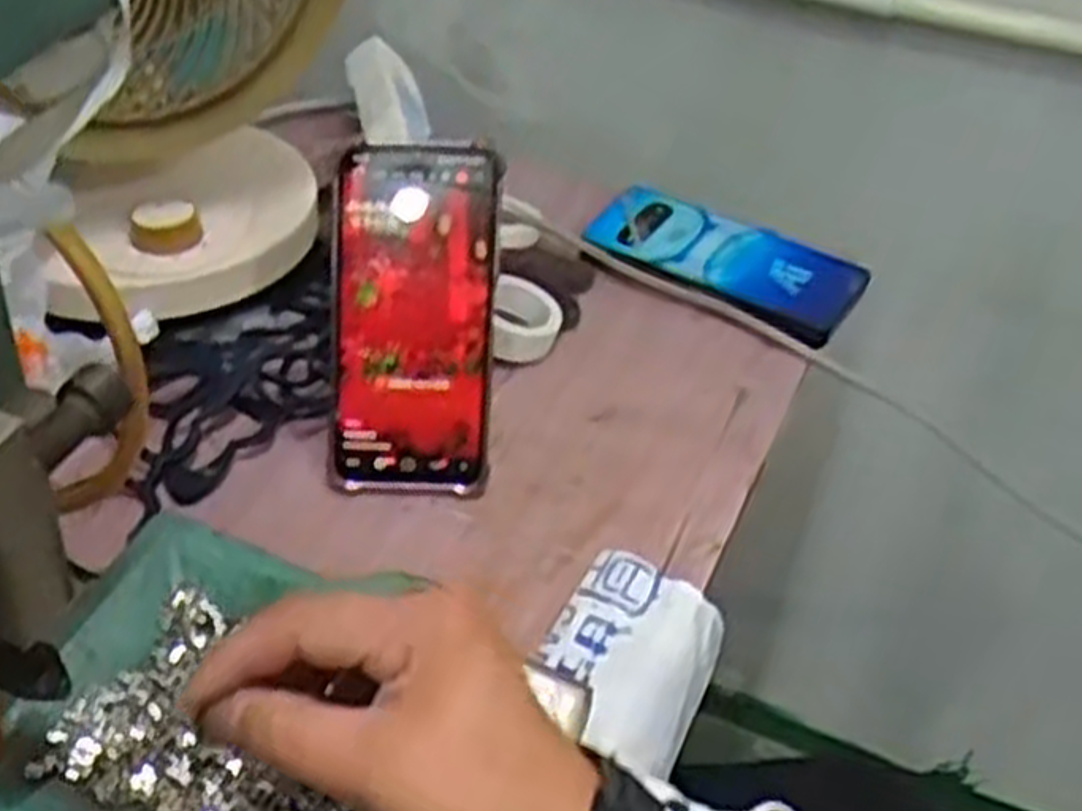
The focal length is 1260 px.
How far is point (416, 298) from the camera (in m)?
0.60
